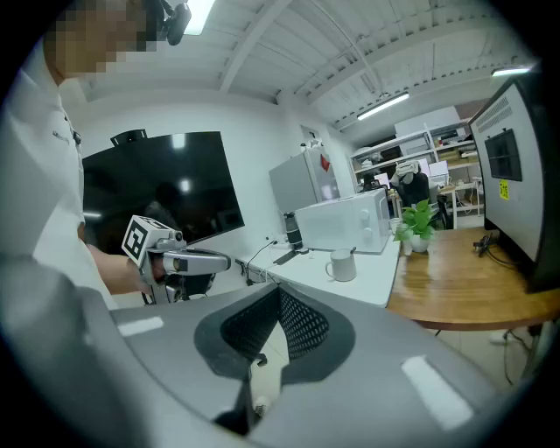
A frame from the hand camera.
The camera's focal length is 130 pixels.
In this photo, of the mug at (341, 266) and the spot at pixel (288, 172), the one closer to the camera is the mug at (341, 266).
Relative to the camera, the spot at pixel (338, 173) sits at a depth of 102.8 in.
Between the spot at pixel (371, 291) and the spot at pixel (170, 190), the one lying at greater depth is the spot at pixel (170, 190).
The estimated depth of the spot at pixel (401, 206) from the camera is 66.6 in.
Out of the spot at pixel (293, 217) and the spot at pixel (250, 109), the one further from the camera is the spot at pixel (250, 109).
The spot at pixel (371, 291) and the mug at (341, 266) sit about 4.9 in from each other.
